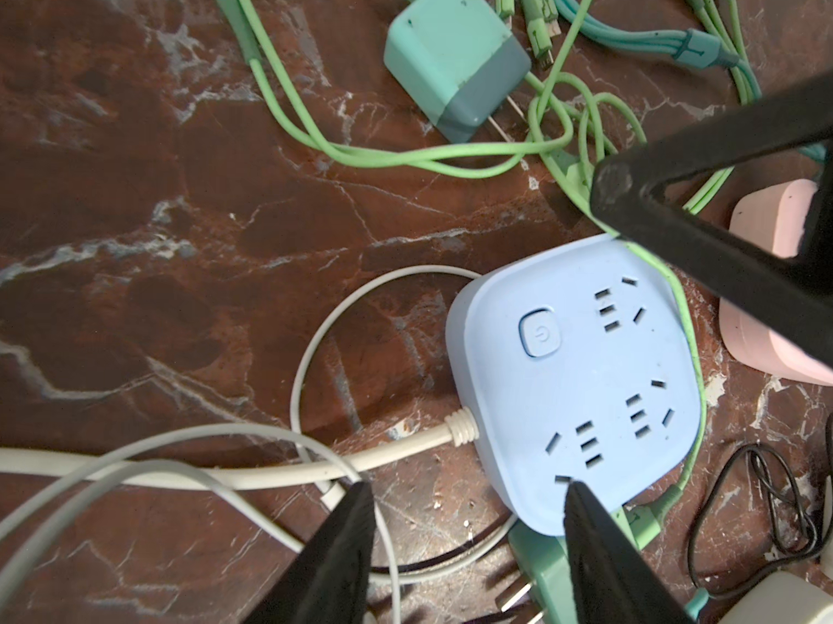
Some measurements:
**Want the blue socket at pixel (572, 375) farther from the image centre? Push it from which side, left or right?**
Left.

**If you walked around to the far side and faced the camera, would the green plug at pixel (539, 570) be on your right or left relative to the pink socket at pixel (767, 222)?**
Right.

**For a person facing the camera, which one is on their left, the pink socket at pixel (767, 222) or the blue socket at pixel (572, 375)?**
The pink socket.

